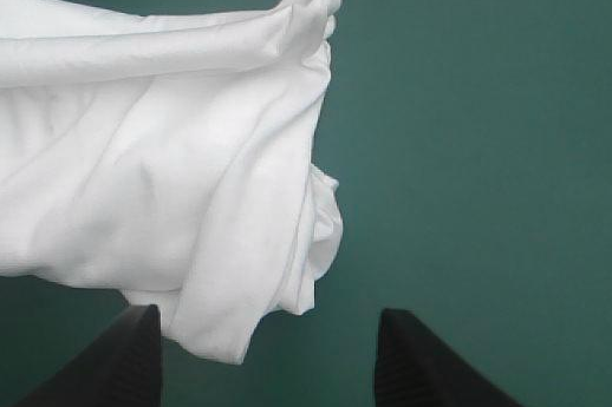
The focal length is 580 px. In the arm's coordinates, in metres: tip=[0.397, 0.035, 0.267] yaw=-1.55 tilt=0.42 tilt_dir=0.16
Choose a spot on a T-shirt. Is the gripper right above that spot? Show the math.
T-shirt: at (147, 164)
Going straight down, the gripper lands at: (282, 288)
Gap right in the image ≈ -0.058 m
Gap up in the image ≈ 0.051 m
Image right, in the arm's axes = (cos(yaw), sin(yaw)) = (cos(-1.55), sin(-1.55)) = (0.021, -1.000)
Image up, in the arm's axes = (-sin(yaw), cos(yaw)) = (1.000, 0.021)
Move = gap right × image right + gap up × image up = -0.058 × (0.021, -1.000) + 0.051 × (1.000, 0.021) = (0.050, 0.059) m
Goal = tip + move = (0.397, 0.035) + (0.050, 0.059) = (0.447, 0.094) m
Distance to move = √(0.050² + 0.059²) = 0.077 m
Lined up (within 0.02 m)? 0.077 ≥ 0.02, so no
